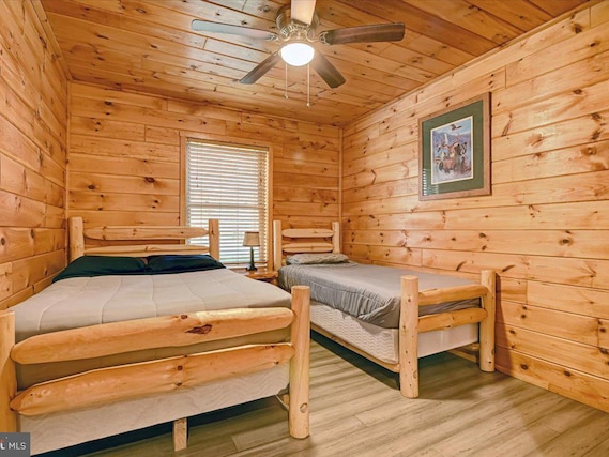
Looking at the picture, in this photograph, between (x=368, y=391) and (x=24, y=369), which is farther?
(x=368, y=391)

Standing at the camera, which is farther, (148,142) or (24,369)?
(148,142)

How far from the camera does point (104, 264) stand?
8.15 ft

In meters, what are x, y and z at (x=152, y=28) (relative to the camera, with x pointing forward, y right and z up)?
(2.23, -1.09, 1.44)

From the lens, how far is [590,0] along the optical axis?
2.01 m

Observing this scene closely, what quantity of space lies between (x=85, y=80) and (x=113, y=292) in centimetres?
240

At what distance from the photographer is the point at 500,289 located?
2486mm

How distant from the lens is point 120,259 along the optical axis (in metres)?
2.65

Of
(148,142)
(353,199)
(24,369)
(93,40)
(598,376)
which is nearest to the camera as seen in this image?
(24,369)

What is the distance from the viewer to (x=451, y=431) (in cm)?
171

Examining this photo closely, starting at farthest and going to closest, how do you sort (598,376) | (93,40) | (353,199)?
(353,199), (93,40), (598,376)

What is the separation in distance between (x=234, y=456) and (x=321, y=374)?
103 centimetres

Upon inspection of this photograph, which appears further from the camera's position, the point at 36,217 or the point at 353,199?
the point at 353,199

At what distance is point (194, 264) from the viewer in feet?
9.15

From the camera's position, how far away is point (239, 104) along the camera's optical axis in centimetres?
359

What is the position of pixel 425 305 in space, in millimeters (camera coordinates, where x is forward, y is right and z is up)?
(2149, 817, -521)

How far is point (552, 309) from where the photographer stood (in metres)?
2.18

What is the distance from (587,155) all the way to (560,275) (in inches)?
31.1

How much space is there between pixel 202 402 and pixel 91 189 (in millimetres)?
2567

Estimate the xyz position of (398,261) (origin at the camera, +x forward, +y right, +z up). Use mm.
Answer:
(3460, 1026, -361)

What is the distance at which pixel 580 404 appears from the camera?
2.01 m

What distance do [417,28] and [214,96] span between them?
2.10 m

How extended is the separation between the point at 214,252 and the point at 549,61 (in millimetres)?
3311
